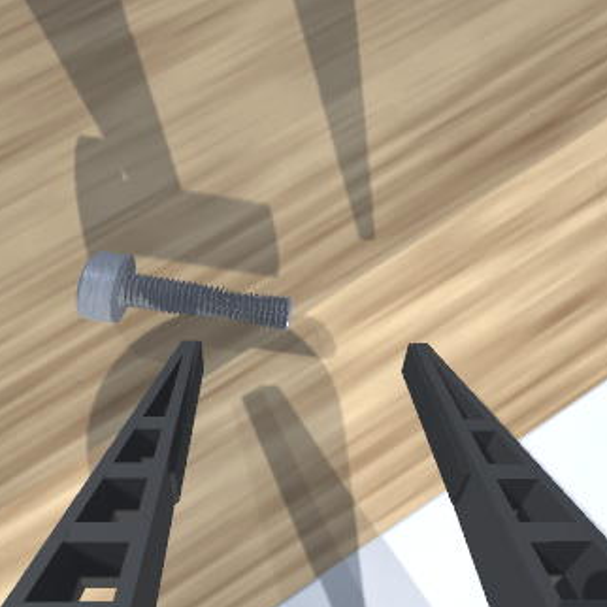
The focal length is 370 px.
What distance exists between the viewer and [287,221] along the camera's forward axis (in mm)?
140

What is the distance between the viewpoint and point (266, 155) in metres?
0.134

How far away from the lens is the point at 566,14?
0.143m

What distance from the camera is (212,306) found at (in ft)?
0.413

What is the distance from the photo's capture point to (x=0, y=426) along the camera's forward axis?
0.136 meters

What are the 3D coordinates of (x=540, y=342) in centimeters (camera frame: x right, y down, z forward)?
(9.1, 1.0, 16.4)

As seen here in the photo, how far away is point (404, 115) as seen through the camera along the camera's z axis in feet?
0.458

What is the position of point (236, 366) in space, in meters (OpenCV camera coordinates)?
(-0.027, 0.020, 0.146)

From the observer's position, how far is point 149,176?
0.420 ft

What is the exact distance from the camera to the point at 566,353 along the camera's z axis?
16.7cm

